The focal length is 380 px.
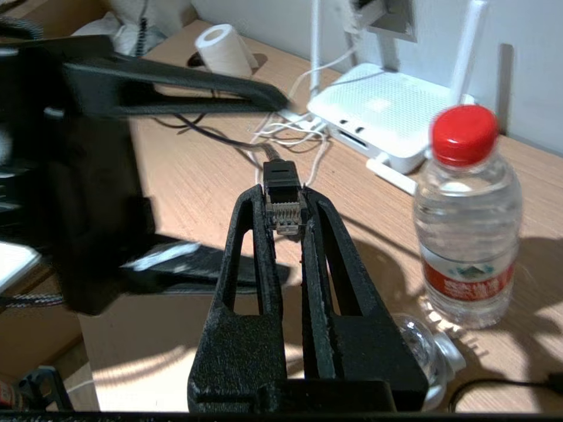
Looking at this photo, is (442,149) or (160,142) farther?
(160,142)

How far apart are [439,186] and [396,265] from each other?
0.167m

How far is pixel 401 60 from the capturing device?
52.8cm

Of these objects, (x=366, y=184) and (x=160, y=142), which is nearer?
(x=366, y=184)

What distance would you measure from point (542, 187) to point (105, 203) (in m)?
0.412

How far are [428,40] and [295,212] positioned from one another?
45.0 cm

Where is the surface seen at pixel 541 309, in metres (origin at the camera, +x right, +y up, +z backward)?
(0.216, -0.082, -0.331)

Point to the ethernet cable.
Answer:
(285,201)

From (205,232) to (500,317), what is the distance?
34.4 centimetres

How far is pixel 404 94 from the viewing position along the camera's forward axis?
0.498 m

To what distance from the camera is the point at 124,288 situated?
0.175m

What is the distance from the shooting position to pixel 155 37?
1131mm

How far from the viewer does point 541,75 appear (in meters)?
0.399

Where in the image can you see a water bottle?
[466,222]

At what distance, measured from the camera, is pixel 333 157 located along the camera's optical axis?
1.702 ft

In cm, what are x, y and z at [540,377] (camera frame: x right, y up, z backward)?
(19.7, -12.7, -30.2)

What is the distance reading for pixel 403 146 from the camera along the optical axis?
448mm

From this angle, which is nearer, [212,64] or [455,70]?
[455,70]

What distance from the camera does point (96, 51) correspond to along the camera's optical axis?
5.87 inches
